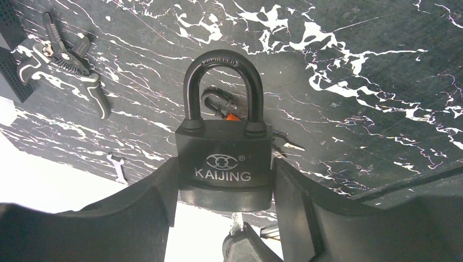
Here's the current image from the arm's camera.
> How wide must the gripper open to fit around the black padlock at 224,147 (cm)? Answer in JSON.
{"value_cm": 5.4}
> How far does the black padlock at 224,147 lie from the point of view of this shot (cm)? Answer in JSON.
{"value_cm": 12.6}
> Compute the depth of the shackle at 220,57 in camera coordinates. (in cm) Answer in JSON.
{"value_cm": 11.2}
